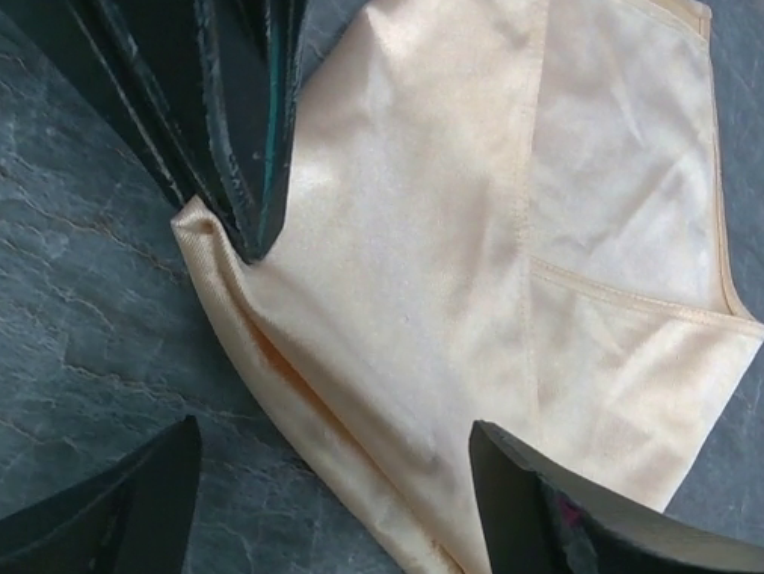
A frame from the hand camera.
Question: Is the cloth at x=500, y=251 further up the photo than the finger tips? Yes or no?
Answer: Yes.

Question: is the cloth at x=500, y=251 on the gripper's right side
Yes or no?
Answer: yes

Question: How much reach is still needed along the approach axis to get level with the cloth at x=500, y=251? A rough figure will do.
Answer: 0.10 m from the fingertips.

